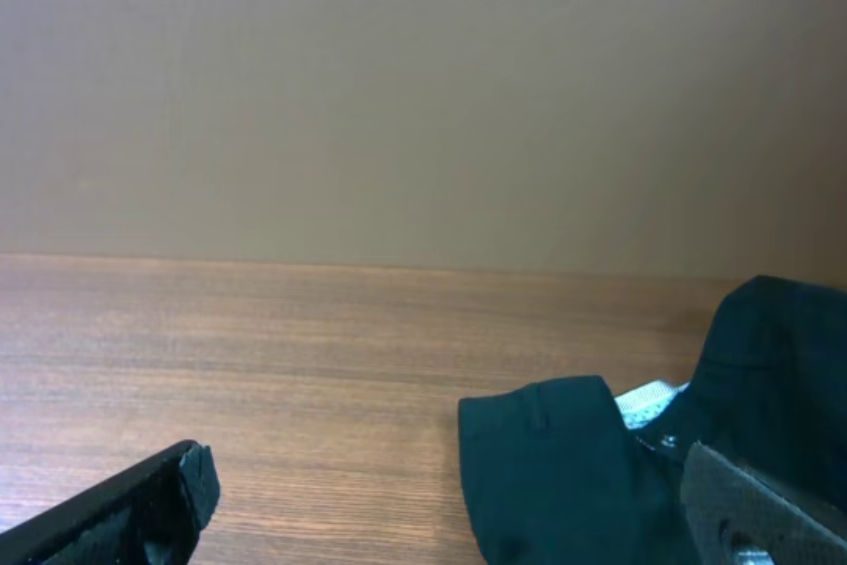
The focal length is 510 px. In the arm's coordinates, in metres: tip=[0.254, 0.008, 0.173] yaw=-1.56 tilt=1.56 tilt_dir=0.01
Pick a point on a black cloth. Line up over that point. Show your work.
Black cloth: at (819, 397)
Going straight down, the gripper lands: below the image
Offset right in the image ≈ 0.245 m
Offset up in the image ≈ 0.197 m
Image right, in the arm's axes = (cos(yaw), sin(yaw)) = (cos(-1.56), sin(-1.56)) = (0.011, -1.000)
Image up, in the arm's axes = (-sin(yaw), cos(yaw)) = (1.000, 0.011)
Move = offset right · image right + offset up · image up = 0.245 · (0.011, -1.000) + 0.197 · (1.000, 0.011) = (0.200, -0.243) m
New position = tip + move = (0.254, 0.008) + (0.200, -0.243) = (0.454, -0.235) m
Distance to move = √(0.200² + (-0.243)²) = 0.315 m
Lined up already (within 0.02 m)? 0.315 ≥ 0.02, so no
